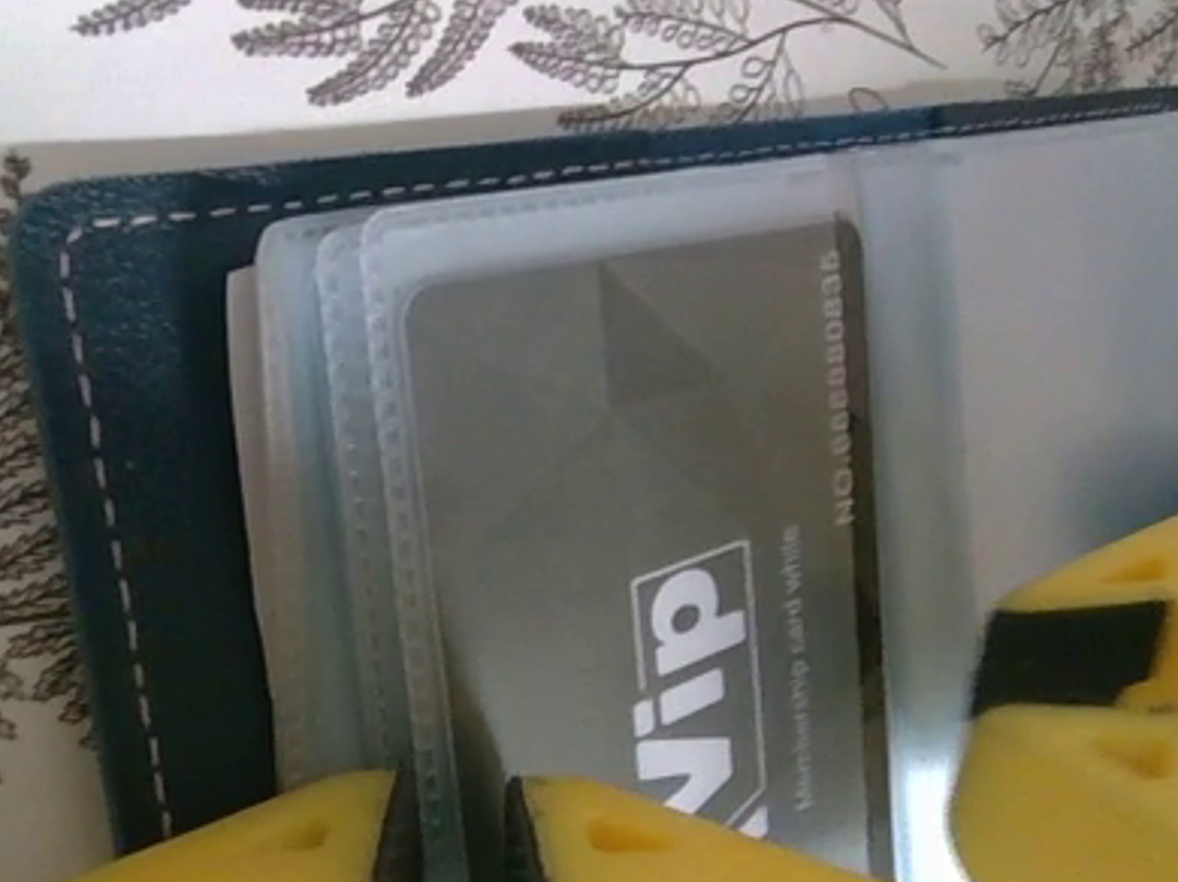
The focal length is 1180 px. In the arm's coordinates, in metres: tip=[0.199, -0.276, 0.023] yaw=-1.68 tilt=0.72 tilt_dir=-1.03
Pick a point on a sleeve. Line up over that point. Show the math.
Sleeve: at (363, 548)
Going straight down, the gripper lands at: (452, 822)
Gap right in the image ≈ -0.009 m
Gap up in the image ≈ 0.023 m
Image right, in the arm's axes = (cos(yaw), sin(yaw)) = (cos(-1.68), sin(-1.68)) = (-0.109, -0.994)
Image up, in the arm's axes = (-sin(yaw), cos(yaw)) = (0.994, -0.109)
Move = gap right · image right + gap up · image up = -0.009 · (-0.109, -0.994) + 0.023 · (0.994, -0.109) = (0.024, 0.006) m
New position = tip + move = (0.199, -0.276) + (0.024, 0.006) = (0.223, -0.270) m
Distance to move = √(0.024² + 0.006²) = 0.025 m
Already lined up (within 0.02 m)? 0.025 ≥ 0.02, so no
